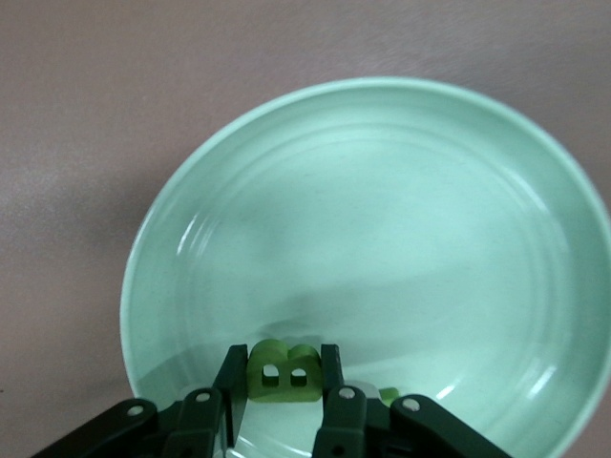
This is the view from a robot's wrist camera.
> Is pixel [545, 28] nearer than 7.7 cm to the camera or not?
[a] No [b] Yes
[a] No
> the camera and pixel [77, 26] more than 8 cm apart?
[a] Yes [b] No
[a] Yes
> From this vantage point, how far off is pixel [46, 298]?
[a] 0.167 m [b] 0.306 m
[a] 0.167 m
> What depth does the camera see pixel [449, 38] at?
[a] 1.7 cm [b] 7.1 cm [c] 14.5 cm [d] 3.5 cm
[c] 14.5 cm
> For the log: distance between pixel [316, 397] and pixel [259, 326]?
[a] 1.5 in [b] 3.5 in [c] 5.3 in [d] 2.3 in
[a] 1.5 in
